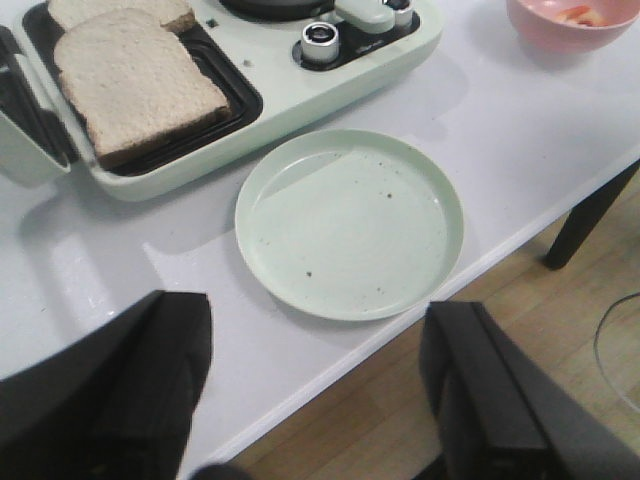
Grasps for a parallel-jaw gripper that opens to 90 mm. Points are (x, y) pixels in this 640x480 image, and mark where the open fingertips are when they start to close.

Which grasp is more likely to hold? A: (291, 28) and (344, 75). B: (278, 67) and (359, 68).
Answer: A

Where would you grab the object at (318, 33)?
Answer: [[288, 50], [350, 50]]

